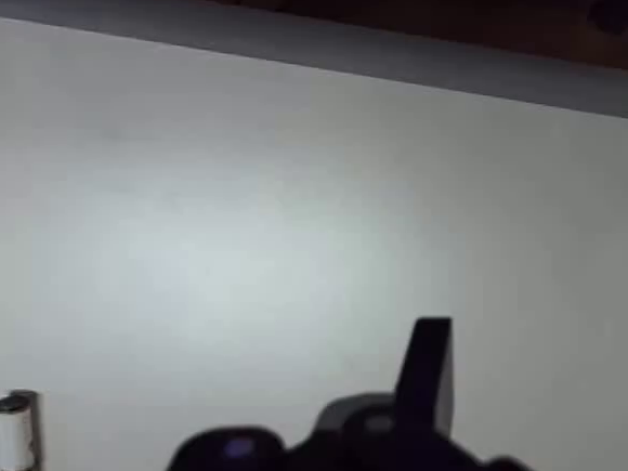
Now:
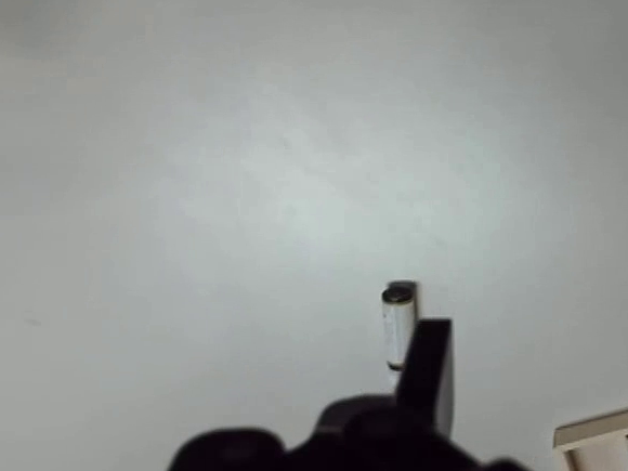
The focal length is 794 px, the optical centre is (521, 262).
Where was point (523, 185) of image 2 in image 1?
[129, 308]
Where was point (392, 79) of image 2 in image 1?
[0, 203]
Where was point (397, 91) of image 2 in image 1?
[5, 214]
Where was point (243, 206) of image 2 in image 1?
out of view
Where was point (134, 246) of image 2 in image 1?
out of view
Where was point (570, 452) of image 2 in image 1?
out of view
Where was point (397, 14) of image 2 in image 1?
[4, 145]
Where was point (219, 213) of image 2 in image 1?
out of view
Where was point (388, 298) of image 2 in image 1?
out of view
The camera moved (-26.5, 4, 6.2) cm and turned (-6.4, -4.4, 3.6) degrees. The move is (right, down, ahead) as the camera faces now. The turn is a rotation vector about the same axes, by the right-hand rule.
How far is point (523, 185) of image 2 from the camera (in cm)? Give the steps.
Match in image 1: (129, 308)
Lens distortion: small
Without the rotation = (129, 308) rotated by (6.4, 4.4, -3.6) degrees = (204, 241)
Shift in x = 204 - 523 = -319 px
Pixels from centre = 204 - 521 = -317 px
Depth = (focal length * move right - pixels from centre * move ahead) / shift = (794 * (-26.5) - (-317) * 6.2) / (-319) = (-21041 - (-1965.4)) / (-319) = -19075.6 / (-319) = 59.8 cm
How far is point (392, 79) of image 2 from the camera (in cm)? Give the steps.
Match in image 1: (0, 203)
Lens distortion: small
Without the rotation = (0, 203) rotated by (6.4, 4.4, -3.6) degrees = (72, 148)
Shift in x = 72 - 392 = -320 px
Pixels from centre = 72 - 521 = -449 px
Depth = (focal length * move right - pixels from centre * move ahead) / shift = (794 * (-26.5) - (-449) * 6.2) / (-320) = (-21041 - (-2783.8)) / (-320) = -18257.2 / (-320) = 57.1 cm
